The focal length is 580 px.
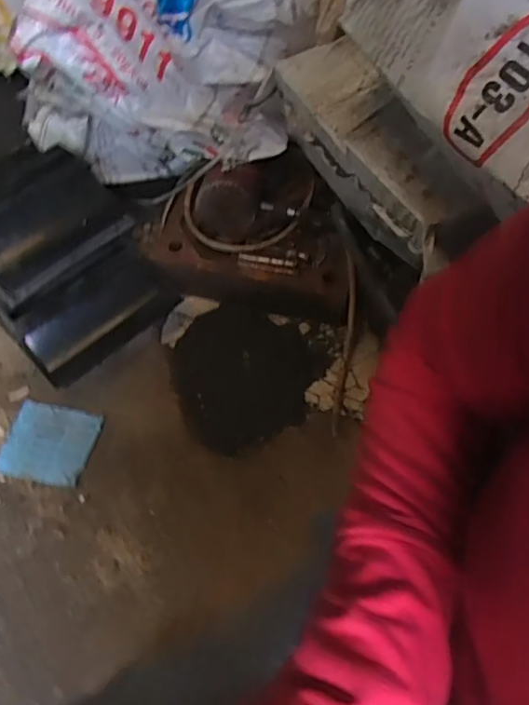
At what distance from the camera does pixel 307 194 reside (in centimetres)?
109.3

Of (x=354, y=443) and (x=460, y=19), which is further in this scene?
(x=354, y=443)

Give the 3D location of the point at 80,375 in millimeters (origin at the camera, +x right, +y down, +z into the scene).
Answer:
(-293, 33, 967)

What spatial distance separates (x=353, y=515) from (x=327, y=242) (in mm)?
773

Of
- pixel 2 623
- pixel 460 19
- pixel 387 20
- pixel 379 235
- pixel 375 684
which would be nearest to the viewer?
pixel 375 684

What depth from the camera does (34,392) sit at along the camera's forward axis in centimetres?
100.1

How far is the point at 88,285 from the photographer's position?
3.195 feet

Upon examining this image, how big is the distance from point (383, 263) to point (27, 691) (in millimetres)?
786

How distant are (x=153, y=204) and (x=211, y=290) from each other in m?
0.25

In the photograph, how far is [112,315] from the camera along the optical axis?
3.229ft

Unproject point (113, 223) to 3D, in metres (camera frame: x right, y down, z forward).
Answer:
(-0.254, -0.222, 0.993)

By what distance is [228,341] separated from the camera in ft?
3.42

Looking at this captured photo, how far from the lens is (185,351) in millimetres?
1038

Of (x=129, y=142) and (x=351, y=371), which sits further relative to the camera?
(x=129, y=142)

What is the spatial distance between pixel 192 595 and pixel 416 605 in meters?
0.64

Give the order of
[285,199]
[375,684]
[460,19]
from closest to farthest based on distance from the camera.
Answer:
1. [375,684]
2. [460,19]
3. [285,199]

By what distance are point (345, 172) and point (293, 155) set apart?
10.84 inches

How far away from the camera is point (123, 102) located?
947 mm

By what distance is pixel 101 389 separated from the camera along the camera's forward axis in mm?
980

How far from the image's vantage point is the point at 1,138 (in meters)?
1.48

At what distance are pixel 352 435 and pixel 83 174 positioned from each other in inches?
24.68

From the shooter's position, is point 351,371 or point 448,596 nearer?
point 448,596

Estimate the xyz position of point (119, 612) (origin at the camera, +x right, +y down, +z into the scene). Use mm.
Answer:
(-195, 351, 846)
